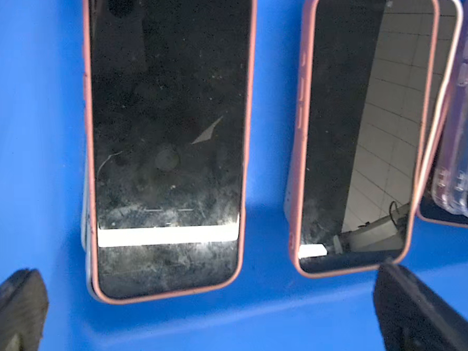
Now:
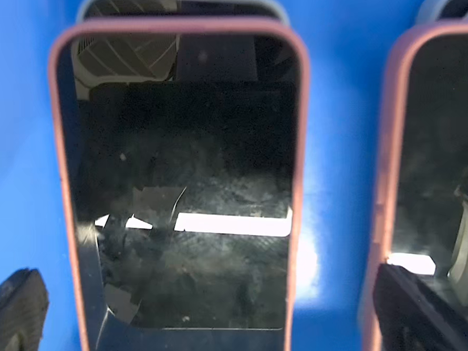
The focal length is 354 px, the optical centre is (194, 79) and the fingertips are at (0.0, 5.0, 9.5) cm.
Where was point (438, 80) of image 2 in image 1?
[332, 16]
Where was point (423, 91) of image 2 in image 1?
[324, 22]
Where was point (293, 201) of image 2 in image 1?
[246, 92]
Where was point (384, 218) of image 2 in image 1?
[304, 110]
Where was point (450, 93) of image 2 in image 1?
[338, 25]
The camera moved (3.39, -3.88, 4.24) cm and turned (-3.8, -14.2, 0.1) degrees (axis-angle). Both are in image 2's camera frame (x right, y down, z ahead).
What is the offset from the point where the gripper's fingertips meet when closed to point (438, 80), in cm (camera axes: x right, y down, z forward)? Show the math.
In image 1: (332, 16)
Lens distortion: small
Without the rotation = (332, 16) rotated by (3.8, 14.2, -0.1) degrees = (450, -20)
Shift in y = -20 - 80 = -100 px
Pixels from centre = -20 - 79 = -99 px
Depth = (focal length * move down - pixels from centre * move ahead) / shift = (354 * (-3.88) - (-99) * 4.24) / (-100) = (-1373.52 - (-419.76)) / (-100) = -953.76 / (-100) = 9.5 cm
Right of the camera = (x - centre x) * depth / focal length = (438 - 194) * 9.5 / 354 = 6.5 cm
Down from the camera = (y - centre y) * depth / focal length = (80 - 79) * 9.5 / 354 = 0.0 cm
Offset = (right, down, depth) - fingertips = (6.5, 0.0, 9.5) - (0.0, 5.0, 9.5) = (6.5, -5.0, 0.0) cm
Would the fingertips close on that exact spot? no
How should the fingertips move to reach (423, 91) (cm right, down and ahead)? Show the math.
In image 1: (324, 22)
Lens distortion: small
Without the rotation = (324, 22) rotated by (3.8, 14.2, -0.1) degrees = (439, -13)
Shift in y = -13 - 91 = -104 px
Pixels from centre = -13 - 79 = -92 px
Depth = (focal length * move down - pixels from centre * move ahead) / shift = (354 * (-3.88) - (-92) * 4.24) / (-104) = (-1373.52 - (-390.08)) / (-104) = -983.44 / (-104) = 9.5 cm
Right of the camera = (x - centre x) * depth / focal length = (423 - 194) * 9.5 / 354 = 6.1 cm
Down from the camera = (y - centre y) * depth / focal length = (91 - 79) * 9.5 / 354 = 0.3 cm
Offset = (right, down, depth) - fingertips = (6.1, 0.3, 9.5) - (0.0, 5.0, 9.5) = (6.1, -4.7, 0.0) cm
Would the fingertips close on that exact spot? no
